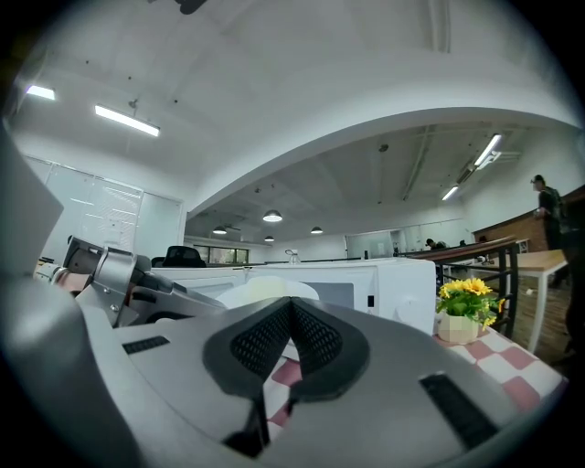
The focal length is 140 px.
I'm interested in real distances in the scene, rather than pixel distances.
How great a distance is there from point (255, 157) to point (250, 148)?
29.2 cm

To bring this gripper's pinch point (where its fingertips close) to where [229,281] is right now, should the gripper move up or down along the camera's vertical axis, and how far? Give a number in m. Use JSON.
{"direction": "down", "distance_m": 0.076}

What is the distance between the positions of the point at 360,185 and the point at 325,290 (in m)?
4.986

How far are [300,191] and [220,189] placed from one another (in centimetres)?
316.2

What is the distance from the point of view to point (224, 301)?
0.588 ft

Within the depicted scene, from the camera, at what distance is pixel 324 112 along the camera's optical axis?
3.976 ft

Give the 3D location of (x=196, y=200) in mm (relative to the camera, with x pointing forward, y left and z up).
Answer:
(2718, 2207, 737)

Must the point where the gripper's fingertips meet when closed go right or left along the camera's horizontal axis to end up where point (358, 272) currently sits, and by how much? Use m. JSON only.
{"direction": "right", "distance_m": 0.135}

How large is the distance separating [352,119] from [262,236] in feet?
20.445

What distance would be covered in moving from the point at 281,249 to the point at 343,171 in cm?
447.3

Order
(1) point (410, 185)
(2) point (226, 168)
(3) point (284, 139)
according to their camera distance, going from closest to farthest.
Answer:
(3) point (284, 139), (2) point (226, 168), (1) point (410, 185)

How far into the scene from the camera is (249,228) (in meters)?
6.524

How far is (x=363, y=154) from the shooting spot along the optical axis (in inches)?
119.05

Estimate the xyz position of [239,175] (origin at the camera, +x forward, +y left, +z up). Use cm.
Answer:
(182.7, 77.7, 83.7)

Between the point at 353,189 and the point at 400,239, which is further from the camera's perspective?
the point at 400,239

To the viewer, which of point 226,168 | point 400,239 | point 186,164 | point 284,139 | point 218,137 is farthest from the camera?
point 400,239

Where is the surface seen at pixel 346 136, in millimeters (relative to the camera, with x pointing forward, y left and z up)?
(1137, -530, 946)

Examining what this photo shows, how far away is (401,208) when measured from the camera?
198.79 inches

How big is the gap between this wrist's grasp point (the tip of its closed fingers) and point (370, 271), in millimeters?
203

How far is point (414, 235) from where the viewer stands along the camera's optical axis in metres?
4.813

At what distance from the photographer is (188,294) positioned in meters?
0.114

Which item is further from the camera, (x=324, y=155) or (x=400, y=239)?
(x=400, y=239)

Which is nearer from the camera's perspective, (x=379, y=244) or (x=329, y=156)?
(x=329, y=156)

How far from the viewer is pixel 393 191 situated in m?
4.511

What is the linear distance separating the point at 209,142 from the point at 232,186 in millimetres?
1709

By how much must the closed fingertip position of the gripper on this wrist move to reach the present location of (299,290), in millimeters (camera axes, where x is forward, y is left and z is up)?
(90, -17, -33)

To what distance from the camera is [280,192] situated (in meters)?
4.692
